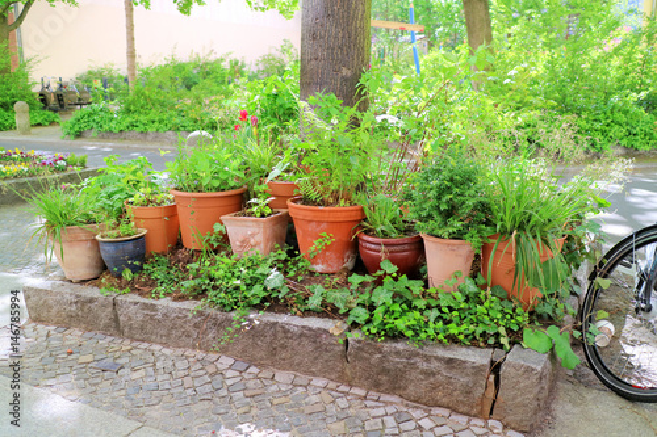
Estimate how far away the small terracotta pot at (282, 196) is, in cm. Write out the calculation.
Endpoints: (267, 192), (297, 192)
True size ~ 22.3 cm
Size in the image = 297 - 267 = 30 px
Focal length ~ 500 px
Distance from the camera = focal length * true size / size in the image = 500 * 22.3 / 30 = 371.7 cm
